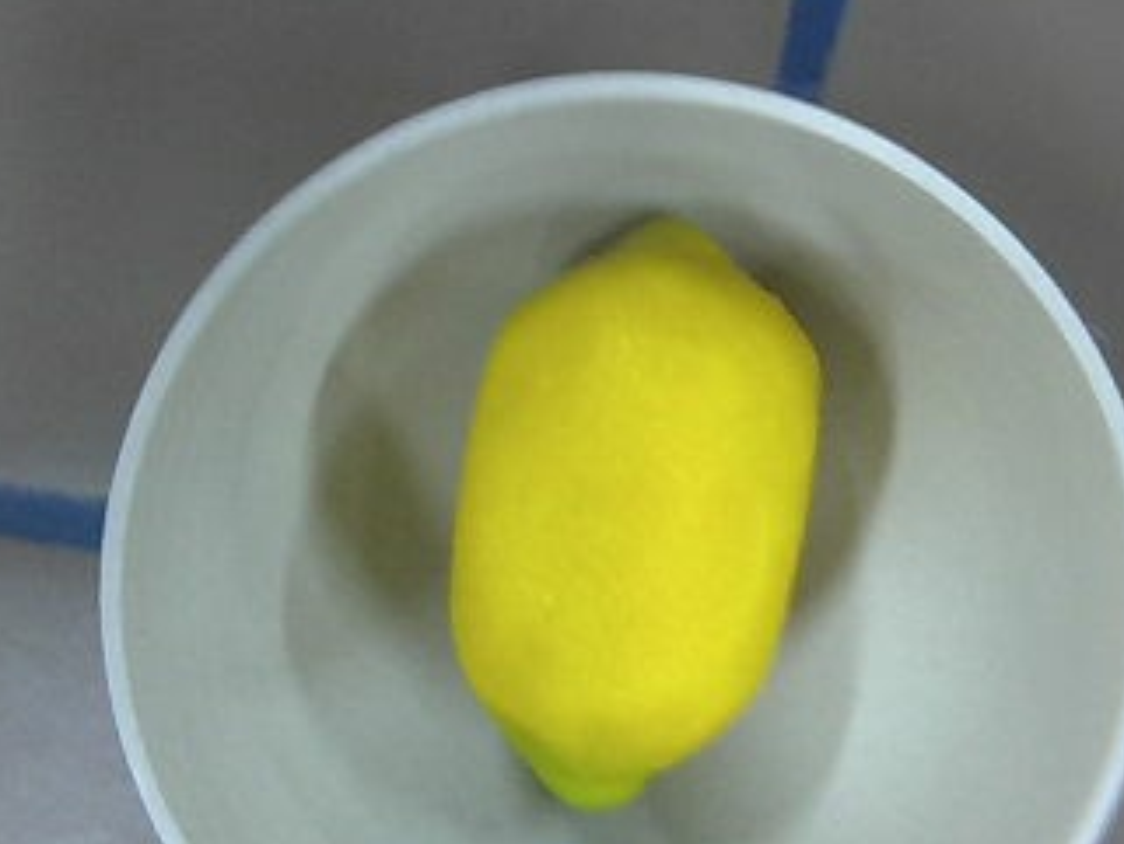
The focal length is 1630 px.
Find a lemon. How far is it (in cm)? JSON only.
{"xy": [639, 450], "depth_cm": 24.8}
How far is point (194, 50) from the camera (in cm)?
29.7
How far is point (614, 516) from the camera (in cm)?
24.9
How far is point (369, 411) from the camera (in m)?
0.291
